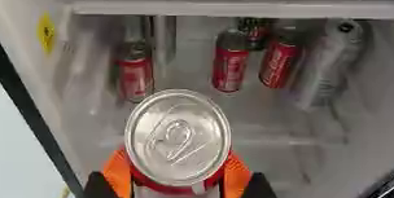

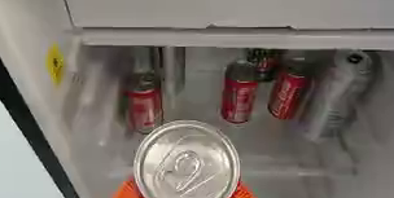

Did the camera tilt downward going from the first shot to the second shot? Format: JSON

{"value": "no"}

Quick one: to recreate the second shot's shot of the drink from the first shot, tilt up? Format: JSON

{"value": "yes"}

